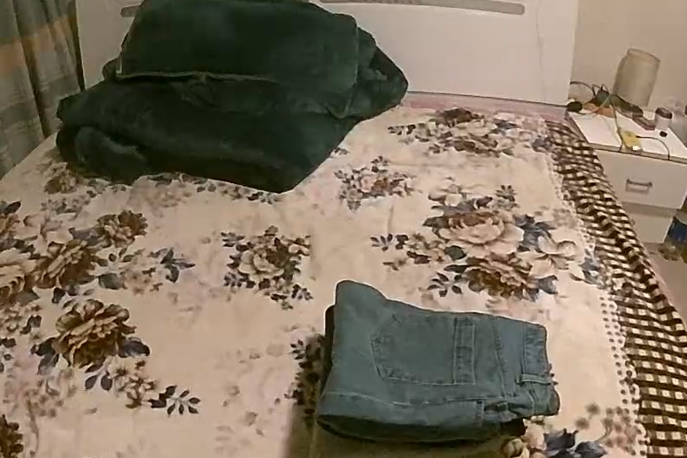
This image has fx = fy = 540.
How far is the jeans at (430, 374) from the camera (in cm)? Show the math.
Physical size ~ 29.3 cm
Edge pixels: (329, 355), (558, 400)
Size in the image = sqrt((558 - 329)**2 + (400 - 355)**2) = 233 px
Depth = focal length * physical size / size in the image = 540 * 29.3 / 233 = 67.9 cm
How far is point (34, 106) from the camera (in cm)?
154.1
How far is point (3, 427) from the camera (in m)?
0.737
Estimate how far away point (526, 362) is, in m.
0.670
